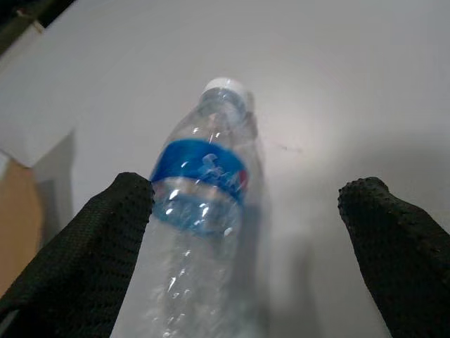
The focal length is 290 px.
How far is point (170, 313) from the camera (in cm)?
13.2
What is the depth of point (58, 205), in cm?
24.1
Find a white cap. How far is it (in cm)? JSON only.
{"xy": [232, 84], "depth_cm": 18.2}
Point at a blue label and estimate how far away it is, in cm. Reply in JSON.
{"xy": [204, 161], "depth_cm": 13.7}
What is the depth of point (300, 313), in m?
0.134
